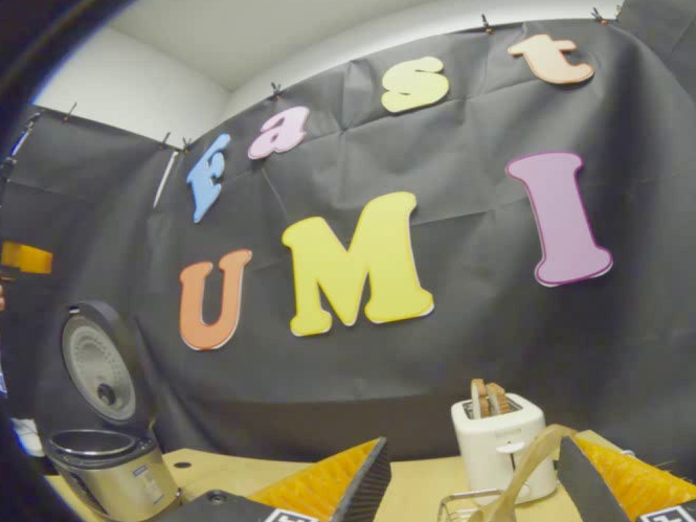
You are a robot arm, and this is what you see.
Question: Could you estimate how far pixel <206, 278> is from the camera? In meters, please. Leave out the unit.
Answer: 1.045

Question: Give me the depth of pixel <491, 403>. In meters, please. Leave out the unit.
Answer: 0.467

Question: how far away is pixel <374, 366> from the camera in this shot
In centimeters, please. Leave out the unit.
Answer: 71.1

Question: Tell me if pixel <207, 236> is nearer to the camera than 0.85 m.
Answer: nope

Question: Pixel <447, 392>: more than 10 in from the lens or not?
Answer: yep

